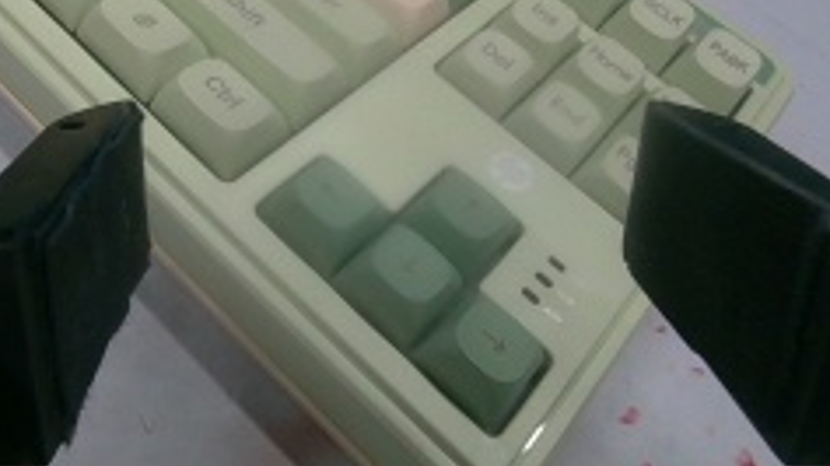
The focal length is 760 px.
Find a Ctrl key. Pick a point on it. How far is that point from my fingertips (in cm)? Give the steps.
Where the fingertips would meet: pixel (387, 173), depth ≈ 11.2 cm
Ctrl key: pixel (211, 106), depth ≈ 14.5 cm
Forward = object depth - fingertip depth = 14.5 - 11.2 = 3.3 cm
Right of the fingertips ≈ -3.1 cm
Down from the fingertips ≈ -1.1 cm
Distance = √(forward² + right² + down²) = √(3.3² + (-3.1)² + (-1.1)²) = 4.7 cm
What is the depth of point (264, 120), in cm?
14.7
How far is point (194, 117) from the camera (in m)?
0.14
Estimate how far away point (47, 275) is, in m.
0.07
